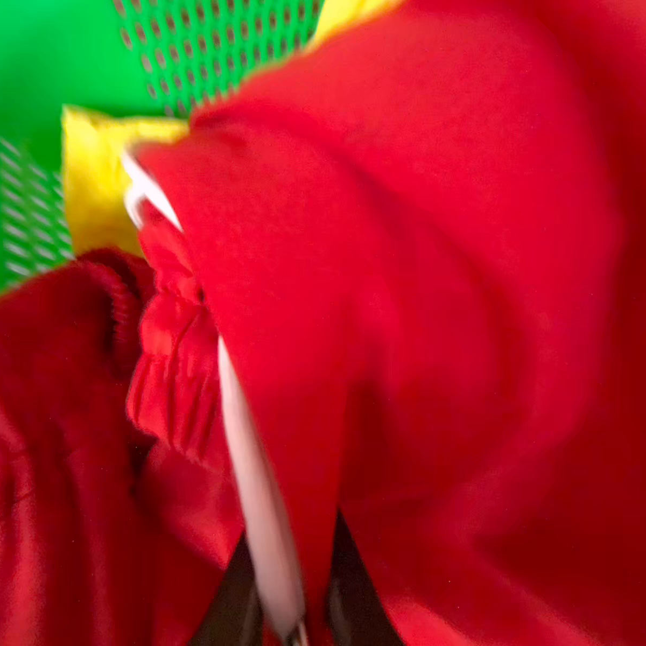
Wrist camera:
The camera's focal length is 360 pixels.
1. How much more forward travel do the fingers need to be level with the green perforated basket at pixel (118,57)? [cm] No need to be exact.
14 centimetres
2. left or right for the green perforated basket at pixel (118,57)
left
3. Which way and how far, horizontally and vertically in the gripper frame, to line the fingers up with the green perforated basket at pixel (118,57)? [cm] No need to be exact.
left by 8 centimetres; up by 11 centimetres
